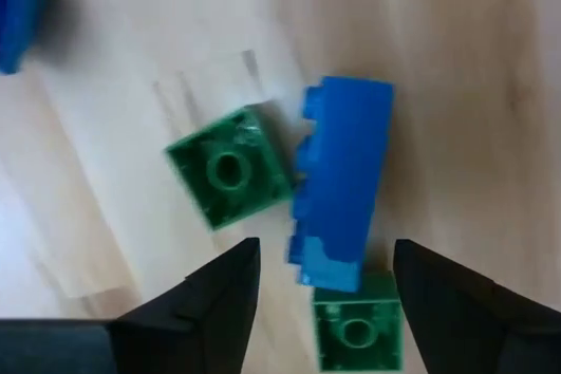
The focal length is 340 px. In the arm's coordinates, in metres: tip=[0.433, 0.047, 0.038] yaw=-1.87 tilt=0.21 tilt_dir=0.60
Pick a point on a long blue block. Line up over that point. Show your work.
Long blue block: pixel (342, 201)
Where the gripper would land: (329, 252)
Offset right in the image ≈ 0.004 m
Offset up in the image ≈ 0.018 m
Image right, in the arm's axes = (cos(yaw), sin(yaw)) = (cos(-1.87), sin(-1.87)) = (-0.295, -0.956)
Image up, in the arm's axes = (-sin(yaw), cos(yaw)) = (0.956, -0.295)
Move = offset right × image right + offset up × image up = 0.004 × (-0.295, -0.956) + 0.018 × (0.956, -0.295) = (0.016, -0.009) m
New position = tip + move = (0.433, 0.047) + (0.016, -0.009) = (0.449, 0.038) m
Length of the move = √(0.016² + (-0.009)²) = 0.018 m
Lined up before moving (within 0.02 m)? 0.018 < 0.02, so yes
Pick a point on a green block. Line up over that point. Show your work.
Green block: pixel (356, 333)
Where the gripper would land: (329, 252)
Offset right in the image ≈ 0.010 m
Offset up in the image ≈ -0.039 m
Image right, in the arm's axes = (cos(yaw), sin(yaw)) = (cos(-1.87), sin(-1.87)) = (-0.295, -0.956)
Image up, in the arm's axes = (-sin(yaw), cos(yaw)) = (0.956, -0.295)
Move = offset right × image right + offset up × image up = 0.010 × (-0.295, -0.956) + (-0.039) × (0.956, -0.295) = (-0.040, 0.002) m
New position = tip + move = (0.433, 0.047) + (-0.040, 0.002) = (0.393, 0.049) m
Length of the move = √((-0.040)² + 0.002²) = 0.040 m
Lined up before moving (within 0.02 m)? 0.040 ≥ 0.02, so no
